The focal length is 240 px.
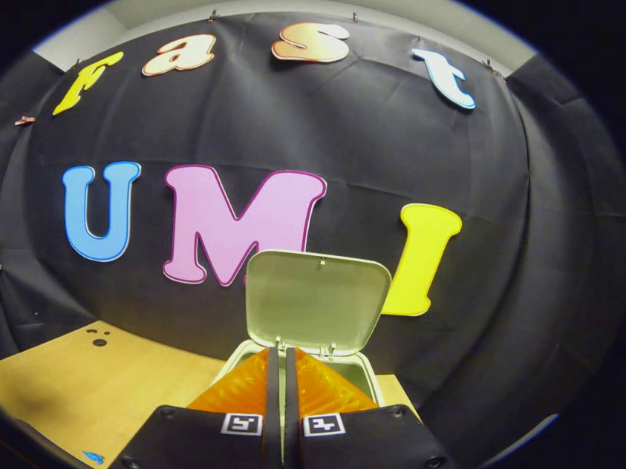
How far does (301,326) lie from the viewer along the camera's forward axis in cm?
33.7

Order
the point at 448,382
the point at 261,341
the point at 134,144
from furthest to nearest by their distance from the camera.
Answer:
the point at 448,382 → the point at 134,144 → the point at 261,341

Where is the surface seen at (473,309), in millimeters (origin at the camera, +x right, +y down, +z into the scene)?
(469, 227, 530)

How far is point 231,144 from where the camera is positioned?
0.45 metres

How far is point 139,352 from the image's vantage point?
1.714 ft

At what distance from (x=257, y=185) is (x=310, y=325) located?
1.043ft

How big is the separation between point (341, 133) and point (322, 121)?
0.05 metres

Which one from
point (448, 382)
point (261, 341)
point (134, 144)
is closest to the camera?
point (261, 341)

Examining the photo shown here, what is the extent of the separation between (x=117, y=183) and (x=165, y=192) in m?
0.15

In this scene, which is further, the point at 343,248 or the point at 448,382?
the point at 448,382

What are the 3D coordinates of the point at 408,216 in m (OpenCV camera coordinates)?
(0.203, -0.045, 0.473)

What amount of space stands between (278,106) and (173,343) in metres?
0.81

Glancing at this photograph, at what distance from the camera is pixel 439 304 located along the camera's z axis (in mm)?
525

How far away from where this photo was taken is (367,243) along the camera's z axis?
49.1 cm

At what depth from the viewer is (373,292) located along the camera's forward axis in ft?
1.03

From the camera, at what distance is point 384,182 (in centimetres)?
46.7

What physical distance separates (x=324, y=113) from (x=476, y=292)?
0.62m

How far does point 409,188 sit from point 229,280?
1.497 feet

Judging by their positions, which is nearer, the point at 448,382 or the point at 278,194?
the point at 278,194

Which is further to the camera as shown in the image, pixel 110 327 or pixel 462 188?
pixel 110 327

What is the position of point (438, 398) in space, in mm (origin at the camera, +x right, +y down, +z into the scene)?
(479, 629, 549)

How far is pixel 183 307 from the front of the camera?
0.53 metres

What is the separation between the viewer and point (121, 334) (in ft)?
1.92
